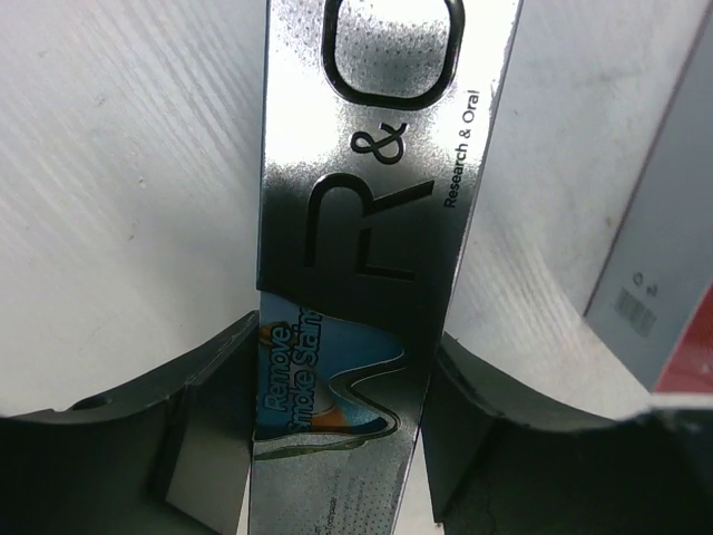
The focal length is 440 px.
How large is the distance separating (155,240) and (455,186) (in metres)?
0.104

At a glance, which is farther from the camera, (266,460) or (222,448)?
(266,460)

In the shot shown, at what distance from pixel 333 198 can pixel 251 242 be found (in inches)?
2.40

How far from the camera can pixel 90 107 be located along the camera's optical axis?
0.127 m

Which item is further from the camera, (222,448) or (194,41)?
(194,41)

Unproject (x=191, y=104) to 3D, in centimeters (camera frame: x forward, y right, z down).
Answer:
(12.8, -4.8, -4.9)

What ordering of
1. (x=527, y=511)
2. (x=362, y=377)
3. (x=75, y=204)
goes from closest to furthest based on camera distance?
(x=527, y=511) → (x=362, y=377) → (x=75, y=204)

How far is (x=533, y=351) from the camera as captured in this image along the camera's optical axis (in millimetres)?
175

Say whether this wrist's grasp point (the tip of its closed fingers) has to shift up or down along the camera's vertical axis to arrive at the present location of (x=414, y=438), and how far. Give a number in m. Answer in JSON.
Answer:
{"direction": "down", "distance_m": 0.030}

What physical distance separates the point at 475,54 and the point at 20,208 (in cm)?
14.5

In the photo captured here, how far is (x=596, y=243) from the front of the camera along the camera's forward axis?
6.05 inches

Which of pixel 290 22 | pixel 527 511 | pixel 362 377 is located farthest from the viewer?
pixel 362 377

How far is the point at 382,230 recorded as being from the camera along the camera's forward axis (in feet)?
0.322

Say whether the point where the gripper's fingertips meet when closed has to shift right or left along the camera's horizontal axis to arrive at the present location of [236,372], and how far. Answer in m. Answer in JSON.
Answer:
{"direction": "left", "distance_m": 0.023}

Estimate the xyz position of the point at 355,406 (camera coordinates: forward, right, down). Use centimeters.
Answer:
(12.0, 0.0, 3.7)

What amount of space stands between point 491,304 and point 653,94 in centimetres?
8.4

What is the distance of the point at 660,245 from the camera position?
0.132m

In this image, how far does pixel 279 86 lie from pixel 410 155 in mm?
30

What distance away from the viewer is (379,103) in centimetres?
8.7

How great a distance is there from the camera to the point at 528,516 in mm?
60

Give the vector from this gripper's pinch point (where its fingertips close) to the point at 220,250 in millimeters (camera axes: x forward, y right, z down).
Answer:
(0, -41, -25)

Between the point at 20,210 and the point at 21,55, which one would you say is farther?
the point at 20,210

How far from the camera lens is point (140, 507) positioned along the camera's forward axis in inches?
2.49

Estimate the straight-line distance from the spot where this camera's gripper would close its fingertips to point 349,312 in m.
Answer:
0.043

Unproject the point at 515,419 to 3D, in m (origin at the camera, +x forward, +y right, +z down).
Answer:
(0.062, 0.023, 0.021)

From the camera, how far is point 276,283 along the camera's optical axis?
0.105m

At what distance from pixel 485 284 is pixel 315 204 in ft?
0.285
